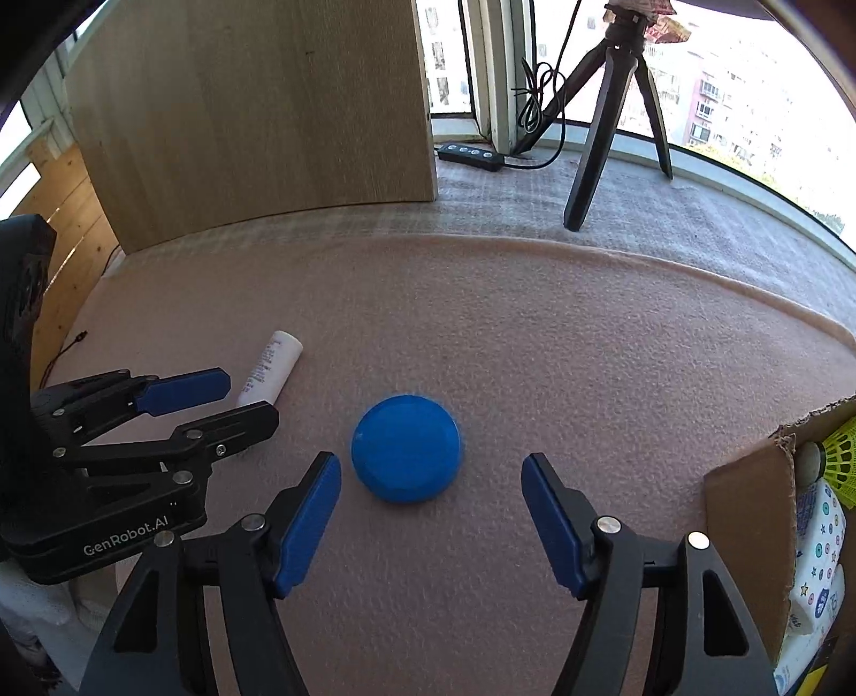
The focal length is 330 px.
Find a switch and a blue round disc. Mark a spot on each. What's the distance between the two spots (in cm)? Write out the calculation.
Switch: pixel (471, 156), depth ≈ 27.1 cm
Blue round disc: pixel (407, 448), depth ≈ 14.3 cm
Offset across the image ≈ 24.9 cm
Depth offset = 27.1 - 14.3 = 12.8 cm
Distance = sqrt(offset across the image^2 + depth offset^2) = sqrt(24.9^2 + 12.8^2) = 28.0 cm
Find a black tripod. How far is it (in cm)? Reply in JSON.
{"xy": [605, 113], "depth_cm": 15.6}
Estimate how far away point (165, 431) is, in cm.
18.1
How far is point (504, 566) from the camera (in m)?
0.123
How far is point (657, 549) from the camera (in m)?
0.062
